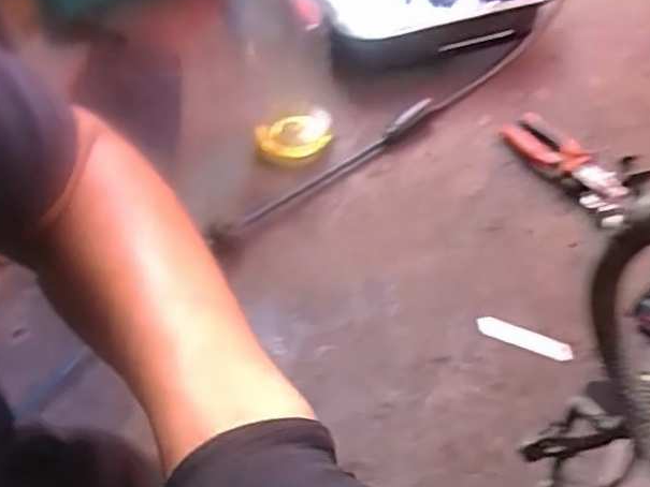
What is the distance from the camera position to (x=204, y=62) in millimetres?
1119

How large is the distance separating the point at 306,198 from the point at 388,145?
151 millimetres

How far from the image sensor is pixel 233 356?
0.958 feet

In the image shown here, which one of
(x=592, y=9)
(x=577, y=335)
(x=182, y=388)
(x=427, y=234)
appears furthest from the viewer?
(x=592, y=9)

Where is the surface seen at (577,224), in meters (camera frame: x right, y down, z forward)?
(0.332, -0.025, 0.969)

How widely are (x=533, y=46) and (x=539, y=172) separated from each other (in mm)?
293

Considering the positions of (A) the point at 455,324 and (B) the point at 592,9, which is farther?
(B) the point at 592,9

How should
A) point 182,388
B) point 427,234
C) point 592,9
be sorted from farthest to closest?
point 592,9 → point 427,234 → point 182,388

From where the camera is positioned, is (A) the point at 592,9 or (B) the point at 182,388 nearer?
(B) the point at 182,388

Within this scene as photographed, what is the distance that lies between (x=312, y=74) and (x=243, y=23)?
4.99 inches

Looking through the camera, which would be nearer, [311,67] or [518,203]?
[518,203]

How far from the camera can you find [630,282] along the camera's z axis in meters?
0.519

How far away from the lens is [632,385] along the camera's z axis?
0.290 meters

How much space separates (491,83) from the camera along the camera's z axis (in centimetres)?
119.9

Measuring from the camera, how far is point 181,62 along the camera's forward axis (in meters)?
1.129

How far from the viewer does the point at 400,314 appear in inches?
35.48

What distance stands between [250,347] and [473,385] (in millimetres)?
584

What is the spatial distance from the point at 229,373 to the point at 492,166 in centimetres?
84.6

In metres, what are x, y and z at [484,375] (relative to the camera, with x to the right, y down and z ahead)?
(0.181, 0.151, 0.842)

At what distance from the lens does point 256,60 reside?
110.4cm

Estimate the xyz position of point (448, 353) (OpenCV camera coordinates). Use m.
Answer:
(0.144, 0.129, 0.863)

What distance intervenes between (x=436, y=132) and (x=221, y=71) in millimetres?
338

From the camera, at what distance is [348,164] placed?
1.068 m
